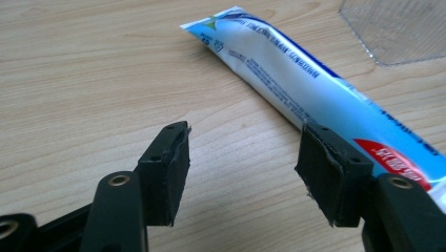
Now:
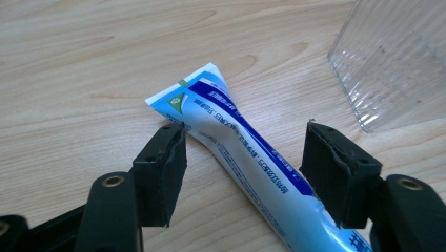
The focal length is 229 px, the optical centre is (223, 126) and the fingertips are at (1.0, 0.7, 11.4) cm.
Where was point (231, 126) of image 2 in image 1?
[263, 31]
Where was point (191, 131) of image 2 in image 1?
[222, 53]
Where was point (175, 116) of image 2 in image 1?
[208, 33]
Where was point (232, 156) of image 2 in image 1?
[262, 67]
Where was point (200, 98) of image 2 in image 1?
[231, 19]
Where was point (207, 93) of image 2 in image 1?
[237, 16]
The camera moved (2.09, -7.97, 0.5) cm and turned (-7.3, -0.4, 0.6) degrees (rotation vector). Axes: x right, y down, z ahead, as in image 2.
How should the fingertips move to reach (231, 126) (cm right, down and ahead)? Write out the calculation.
Match in image 1: (263, 31)
Lens distortion: small
Without the rotation = (263, 31) rotated by (7.3, 0.4, -0.6) degrees = (266, -6)
Parallax in y = -6 - 126 = -132 px
Pixels from centre = -6 - 126 = -132 px
Depth = (focal length * move down - pixels from centre * move ahead) / parallax = (229 * (-7.97) - (-132) * 0.5) / (-132) = (-1825.13 - (-66)) / (-132) = -1759.13 / (-132) = 13.3 cm
Right of the camera = (x - centre x) * depth / focal length = (231 - 223) * 13.3 / 229 = 0.5 cm
Down from the camera = (y - centre y) * depth / focal length = (126 - 126) * 13.3 / 229 = 0.0 cm
From the fingertips = (right, down, depth) - fingertips = (0.5, 0.0, 13.3) - (1.0, 0.7, 11.4) = (-0.5, -0.7, 1.9) cm
Between the fingers? no
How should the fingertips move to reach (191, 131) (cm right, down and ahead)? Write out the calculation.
Match in image 1: (222, 53)
Lens distortion: small
Without the rotation = (222, 53) rotated by (7.3, 0.4, -0.6) degrees = (223, 19)
Parallax in y = 19 - 131 = -112 px
Pixels from centre = 19 - 126 = -107 px
Depth = (focal length * move down - pixels from centre * move ahead) / parallax = (229 * (-7.97) - (-107) * 0.5) / (-112) = (-1825.13 - (-53.5)) / (-112) = -1771.63 / (-112) = 15.8 cm
Right of the camera = (x - centre x) * depth / focal length = (191 - 223) * 15.8 / 229 = -2.2 cm
Down from the camera = (y - centre y) * depth / focal length = (131 - 126) * 15.8 / 229 = 0.3 cm
From the fingertips = (right, down, depth) - fingertips = (-2.2, 0.3, 15.8) - (1.0, 0.7, 11.4) = (-3.2, -0.4, 4.4) cm
Between the fingers? no
